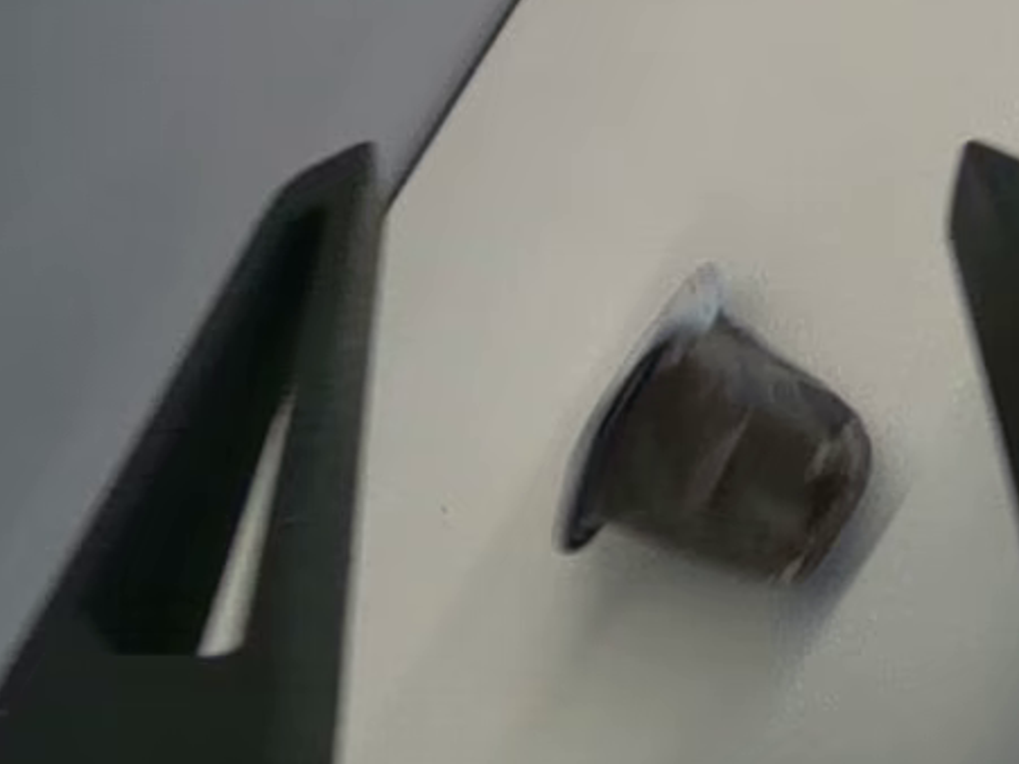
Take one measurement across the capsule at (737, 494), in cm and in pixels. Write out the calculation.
Physical size ≈ 2.9 cm
Edge pixels: (611, 402), (826, 560)
Apparent size = √((826 − 611)² + (560 − 402)²) = 267 px
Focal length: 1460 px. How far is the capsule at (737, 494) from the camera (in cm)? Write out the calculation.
Distance from the camera = focal length × physical size ÷ apparent size = 1460 × 2.9 ÷ 267 = 15.9 cm
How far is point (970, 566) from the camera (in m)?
0.163
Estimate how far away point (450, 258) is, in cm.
20.2
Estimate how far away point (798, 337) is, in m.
0.179
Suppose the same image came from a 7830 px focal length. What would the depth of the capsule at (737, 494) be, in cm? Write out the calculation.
Distance from the camera = focal length × physical size ÷ apparent size = 7830 × 2.9 ÷ 267 = 85.0 cm
